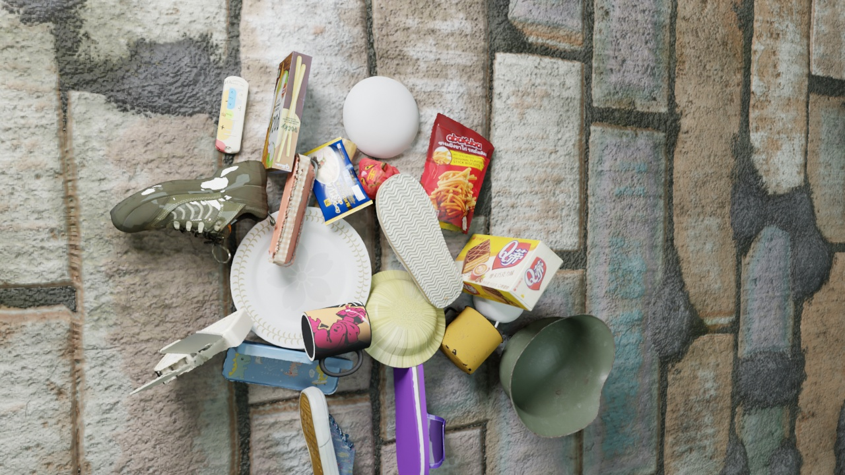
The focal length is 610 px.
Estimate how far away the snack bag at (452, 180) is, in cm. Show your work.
Opposite edges: (471, 129), (441, 227)
Actual size across the view ≈ 19.9 cm
Apparent size = √((471 − 441)² + (227 − 129)²) = 102 px
Depth = focal length × actual size / apparent size = 610 × 19.9 / 102 = 119.0 cm
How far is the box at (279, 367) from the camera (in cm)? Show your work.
Opposite edges: (228, 349), (351, 367)
Actual size across the view ≈ 21.4 cm
Apparent size = √((351 − 228)² + (367 − 349)²) = 124 px
Depth = focal length × actual size / apparent size = 610 × 21.4 / 124 = 105.3 cm
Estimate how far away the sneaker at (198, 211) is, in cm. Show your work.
Opposite edges: (111, 221), (266, 181)
Actual size across the view ≈ 25.0 cm
Apparent size = √((266 − 111)² + (221 − 181)²) = 160 px
Depth = focal length × actual size / apparent size = 610 × 25.0 / 160 = 95.3 cm
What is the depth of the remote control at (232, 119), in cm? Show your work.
Opposite edges: (237, 76), (226, 153)
Actual size across the view ≈ 12.9 cm
Apparent size = √((237 − 226)² + (153 − 76)²) = 78 px
Depth = focal length × actual size / apparent size = 610 × 12.9 / 78 = 100.9 cm
